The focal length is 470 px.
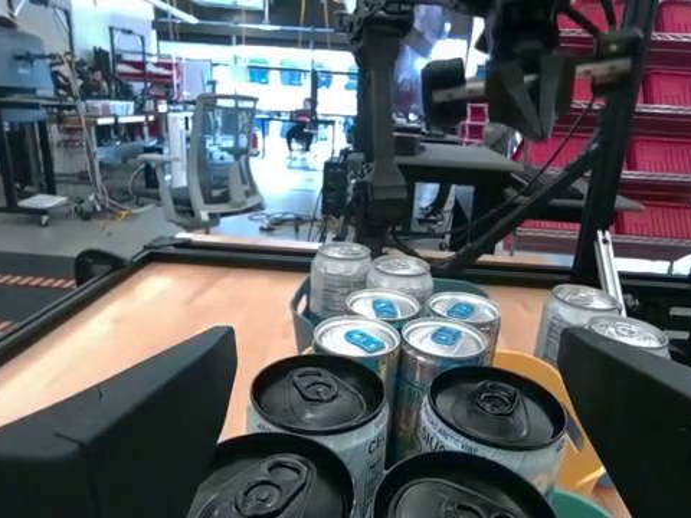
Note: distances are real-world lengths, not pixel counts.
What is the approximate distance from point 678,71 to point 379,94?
2775 mm

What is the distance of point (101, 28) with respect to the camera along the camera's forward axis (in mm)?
4632

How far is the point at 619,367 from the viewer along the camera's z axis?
8.8 cm

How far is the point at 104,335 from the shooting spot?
1.978 feet

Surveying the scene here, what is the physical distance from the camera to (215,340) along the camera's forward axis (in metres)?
0.096

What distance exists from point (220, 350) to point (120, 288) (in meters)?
0.729

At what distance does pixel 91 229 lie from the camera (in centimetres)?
382.1

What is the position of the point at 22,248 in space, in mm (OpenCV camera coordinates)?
(-2263, -75, 3344)

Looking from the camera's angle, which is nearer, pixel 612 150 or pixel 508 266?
pixel 612 150

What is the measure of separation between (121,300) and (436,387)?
2.047 feet

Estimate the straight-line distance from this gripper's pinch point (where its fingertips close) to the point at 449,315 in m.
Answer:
0.227

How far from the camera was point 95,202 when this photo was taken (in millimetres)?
4189

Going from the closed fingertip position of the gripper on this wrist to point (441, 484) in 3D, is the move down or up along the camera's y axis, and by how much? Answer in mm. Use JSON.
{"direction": "down", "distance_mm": 57}

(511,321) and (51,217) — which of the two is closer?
(511,321)

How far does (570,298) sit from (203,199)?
2.587 m

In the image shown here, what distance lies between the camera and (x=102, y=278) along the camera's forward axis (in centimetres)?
73.5

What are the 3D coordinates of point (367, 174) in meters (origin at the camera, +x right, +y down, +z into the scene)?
(0.036, -0.131, 0.730)

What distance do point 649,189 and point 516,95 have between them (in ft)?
9.387

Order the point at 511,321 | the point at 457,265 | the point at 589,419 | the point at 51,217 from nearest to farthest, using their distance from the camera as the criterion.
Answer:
the point at 589,419, the point at 511,321, the point at 457,265, the point at 51,217

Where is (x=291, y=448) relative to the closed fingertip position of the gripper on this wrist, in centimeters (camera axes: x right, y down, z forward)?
(-3.4, 4.7, 5.7)

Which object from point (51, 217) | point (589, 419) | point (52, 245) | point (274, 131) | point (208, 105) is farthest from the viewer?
point (274, 131)

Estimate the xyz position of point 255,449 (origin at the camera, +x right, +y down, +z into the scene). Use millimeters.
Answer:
(-31, 67, 164)

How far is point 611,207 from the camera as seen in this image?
795mm

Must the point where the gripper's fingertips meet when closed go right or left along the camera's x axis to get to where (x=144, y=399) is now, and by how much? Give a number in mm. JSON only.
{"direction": "left", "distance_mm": 45}

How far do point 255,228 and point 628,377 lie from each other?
305.4 centimetres

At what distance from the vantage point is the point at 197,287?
2.527ft

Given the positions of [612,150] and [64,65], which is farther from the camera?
[64,65]
